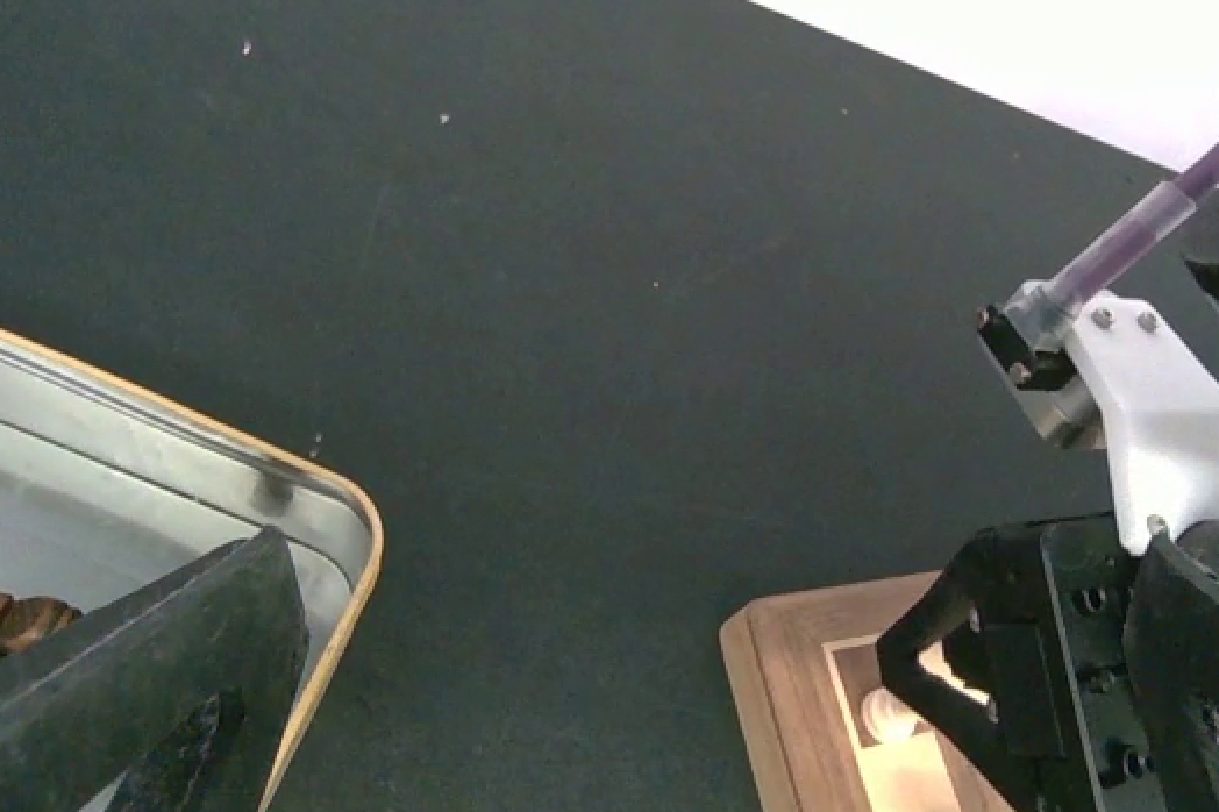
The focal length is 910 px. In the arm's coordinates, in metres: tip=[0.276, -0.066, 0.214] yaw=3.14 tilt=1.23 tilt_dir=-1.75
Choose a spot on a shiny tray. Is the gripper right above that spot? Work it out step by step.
Shiny tray: pixel (101, 485)
Spot straight below the gripper: below the image
Error right in the image ≈ -0.104 m
Error up in the image ≈ 0.091 m
Image right, in the arm's axes = (cos(yaw), sin(yaw)) = (cos(3.14), sin(3.14)) = (-1.000, 0.002)
Image up, in the arm's axes = (-sin(yaw), cos(yaw)) = (-0.002, -1.000)
Move = error right · image right + error up · image up = -0.104 · (-1.000, 0.002) + 0.091 · (-0.002, -1.000) = (0.104, -0.091) m
New position = tip + move = (0.276, -0.066) + (0.104, -0.091) = (0.380, -0.157) m
Distance to move = √(0.104² + (-0.091)²) = 0.138 m
Lined up (within 0.02 m)? 0.138 ≥ 0.02, so no
